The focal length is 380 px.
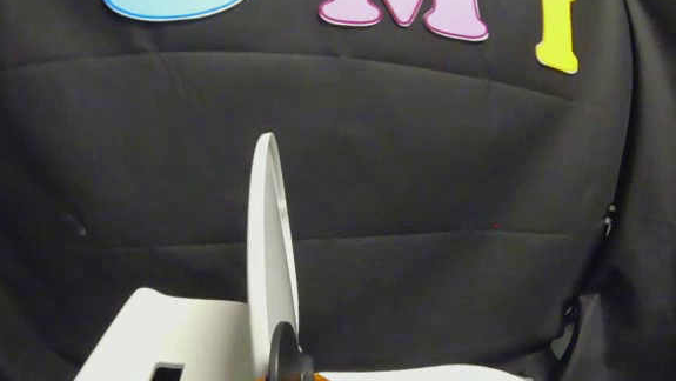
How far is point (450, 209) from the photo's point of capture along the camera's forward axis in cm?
80.2

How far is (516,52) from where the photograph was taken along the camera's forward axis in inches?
29.65

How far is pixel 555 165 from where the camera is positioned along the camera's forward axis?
0.851 meters

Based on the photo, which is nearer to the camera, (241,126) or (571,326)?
(241,126)

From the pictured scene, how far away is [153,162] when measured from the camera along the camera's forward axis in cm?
61.6

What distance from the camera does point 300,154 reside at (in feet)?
2.267

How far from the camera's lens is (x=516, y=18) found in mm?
732

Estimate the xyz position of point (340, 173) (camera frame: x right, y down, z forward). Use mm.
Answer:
(5, -37, 719)

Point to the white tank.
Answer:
(115, 375)

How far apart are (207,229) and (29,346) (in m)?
0.596

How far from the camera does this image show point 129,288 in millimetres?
655

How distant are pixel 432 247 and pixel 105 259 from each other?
2.203 ft

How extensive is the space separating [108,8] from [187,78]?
22.1 centimetres

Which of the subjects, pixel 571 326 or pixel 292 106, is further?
pixel 571 326

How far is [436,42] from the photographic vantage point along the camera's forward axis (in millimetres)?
706

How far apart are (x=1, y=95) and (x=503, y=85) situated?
1010 mm

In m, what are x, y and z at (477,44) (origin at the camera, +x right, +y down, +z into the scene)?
(0.301, -0.357, 0.726)

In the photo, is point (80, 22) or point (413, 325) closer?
point (80, 22)

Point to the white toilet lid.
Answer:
[269, 235]
